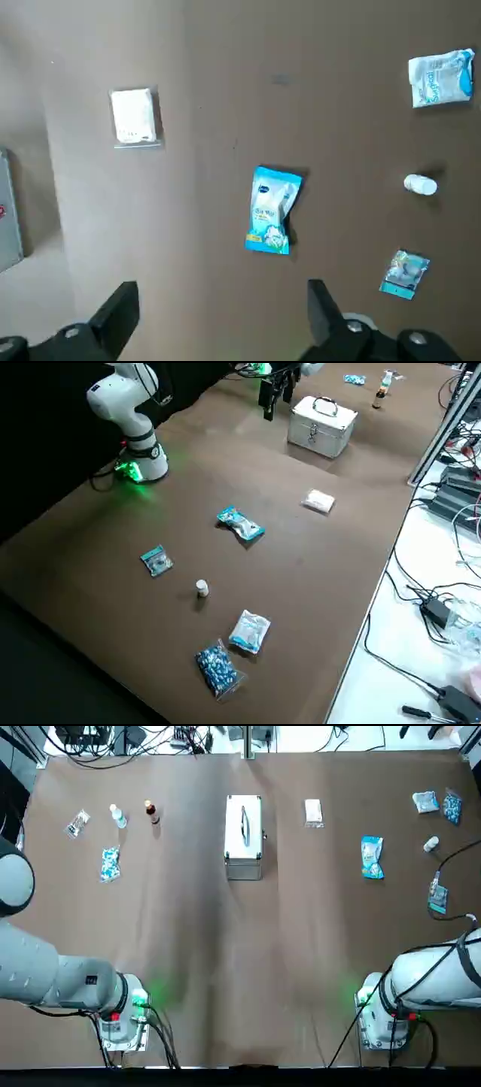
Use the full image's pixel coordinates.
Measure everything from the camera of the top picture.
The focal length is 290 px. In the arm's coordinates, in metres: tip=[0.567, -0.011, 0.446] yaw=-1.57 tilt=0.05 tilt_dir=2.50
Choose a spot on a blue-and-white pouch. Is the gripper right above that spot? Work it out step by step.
Blue-and-white pouch: at (272, 210)
Where the gripper would land: (244, 174)
Error right in the image ≈ 0.057 m
Error up in the image ≈ -0.070 m
Image right, in the arm's axes = (cos(yaw), sin(yaw)) = (cos(-1.57), sin(-1.57)) = (0.001, -1.000)
Image up, in the arm's axes = (-sin(yaw), cos(yaw)) = (1.000, 0.001)
Move = error right * image right + error up * image up = 0.057 * (0.001, -1.000) + (-0.070) * (1.000, 0.001) = (-0.070, -0.057) m
Target = tip + move = (0.567, -0.011) + (-0.070, -0.057) = (0.497, -0.068) m
Length of the move = sqrt((-0.070)^2 + (-0.057)^2) = 0.090 m
Lined up (within 0.02 m)? 0.090 >= 0.02, so no
